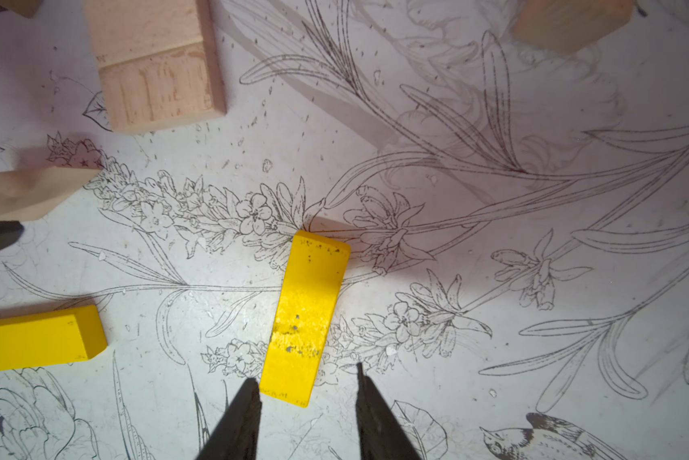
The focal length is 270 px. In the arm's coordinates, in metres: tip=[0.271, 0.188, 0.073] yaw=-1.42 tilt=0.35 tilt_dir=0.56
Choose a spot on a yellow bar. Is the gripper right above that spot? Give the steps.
Yellow bar: at (305, 315)
Spot straight below the gripper: (323, 326)
Gap right in the image: about -0.009 m
Gap up in the image: about 0.004 m
Image right, in the arm's axes = (cos(yaw), sin(yaw)) = (cos(-1.42), sin(-1.42)) = (0.150, -0.989)
Image up, in the arm's axes = (-sin(yaw), cos(yaw)) = (0.989, 0.150)
Move = gap right * image right + gap up * image up = -0.009 * (0.150, -0.989) + 0.004 * (0.989, 0.150) = (0.003, 0.010) m
Target = tip + move = (0.271, 0.188) + (0.003, 0.010) = (0.274, 0.198) m
Distance to move = sqrt(0.003^2 + 0.010^2) = 0.010 m
Lined up (within 0.02 m)? 0.010 < 0.02, so yes
